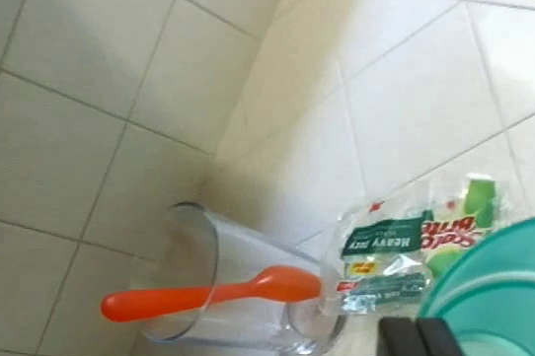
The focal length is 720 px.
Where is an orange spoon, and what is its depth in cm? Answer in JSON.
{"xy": [283, 284], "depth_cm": 48.5}
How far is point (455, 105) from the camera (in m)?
0.483
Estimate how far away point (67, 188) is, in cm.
59.0
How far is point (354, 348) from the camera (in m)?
0.501
